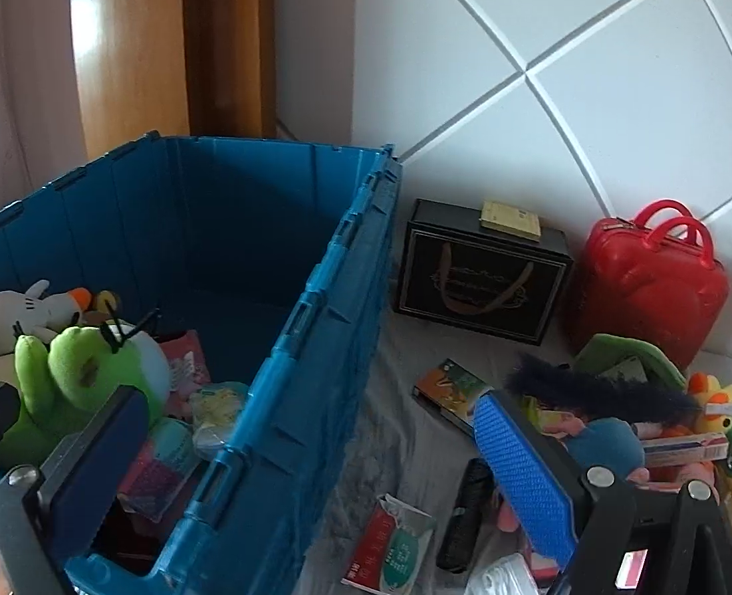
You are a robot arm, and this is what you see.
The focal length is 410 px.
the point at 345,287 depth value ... 27.7 centimeters
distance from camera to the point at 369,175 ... 43.0 centimeters
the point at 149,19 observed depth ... 50.5 centimeters
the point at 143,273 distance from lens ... 58.8 centimeters
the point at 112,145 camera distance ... 66.8 centimeters
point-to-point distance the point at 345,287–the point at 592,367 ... 50.7 centimeters
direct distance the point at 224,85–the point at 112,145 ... 28.3 centimeters
